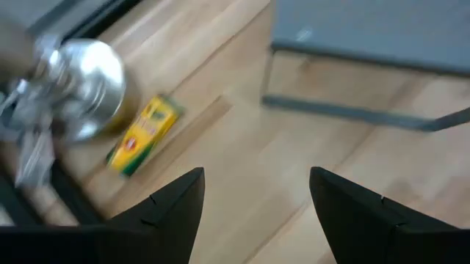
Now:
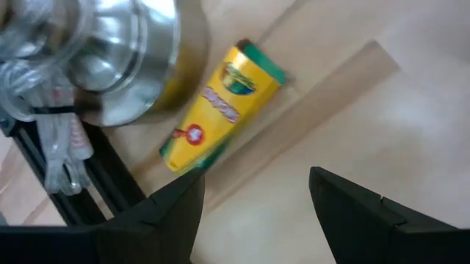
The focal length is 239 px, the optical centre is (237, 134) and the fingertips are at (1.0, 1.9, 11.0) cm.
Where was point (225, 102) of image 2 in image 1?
[149, 124]
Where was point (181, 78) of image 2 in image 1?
[123, 115]
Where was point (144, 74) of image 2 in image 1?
[99, 113]
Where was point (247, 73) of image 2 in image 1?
[162, 109]
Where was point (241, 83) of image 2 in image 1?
[158, 114]
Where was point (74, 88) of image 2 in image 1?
[52, 119]
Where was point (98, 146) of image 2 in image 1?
[57, 160]
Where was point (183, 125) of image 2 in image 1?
[123, 140]
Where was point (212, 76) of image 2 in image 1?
[142, 111]
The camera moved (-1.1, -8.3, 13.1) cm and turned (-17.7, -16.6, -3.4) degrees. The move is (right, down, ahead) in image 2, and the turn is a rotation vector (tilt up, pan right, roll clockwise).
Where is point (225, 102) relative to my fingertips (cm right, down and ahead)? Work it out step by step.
Match in image 1: (149, 124)
Lens distortion: small
Corrected for the turn = (149, 124) rotated by (17.7, 16.6, 3.4) degrees = (222, 46)
Disparity in y = 46 - 102 = -56 px
Pixels from centre = 46 - 134 = -88 px
Depth = (focal length · move down - pixels from centre · move ahead) / disparity = (239 · (-8.3) - (-88) · 13.1) / (-56) = (-1983.7 - (-1152.8)) / (-56) = -830.9 / (-56) = 14.8 cm
Right of the camera = (x - centre x) · depth / focal length = (225 - 237) · 14.8 / 239 = -0.7 cm
Down from the camera = (y - centre y) · depth / focal length = (102 - 134) · 14.8 / 239 = -2.0 cm
From the fingertips = (right, down, depth) - fingertips = (-0.7, -2.0, 14.8) - (1.0, 1.9, 11.0) = (-1.7, -3.9, 3.8) cm
Between the fingers? no
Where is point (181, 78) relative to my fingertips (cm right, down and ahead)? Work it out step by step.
Match in image 1: (123, 115)
Lens distortion: small
Corrected for the turn = (123, 115) rotated by (17.7, 16.6, 3.4) degrees = (198, 36)
Disparity in y = 36 - 78 = -42 px
Pixels from centre = 36 - 134 = -98 px
Depth = (focal length · move down - pixels from centre · move ahead) / disparity = (239 · (-8.3) - (-98) · 13.1) / (-42) = (-1983.7 - (-1283.8)) / (-42) = -699.9 / (-42) = 16.7 cm
Right of the camera = (x - centre x) · depth / focal length = (181 - 237) · 16.7 / 239 = -3.9 cm
Down from the camera = (y - centre y) · depth / focal length = (78 - 134) · 16.7 / 239 = -3.9 cm
From the fingertips = (right, down, depth) - fingertips = (-3.9, -3.9, 16.7) - (1.0, 1.9, 11.0) = (-4.9, -5.8, 5.7) cm
Between the fingers? no
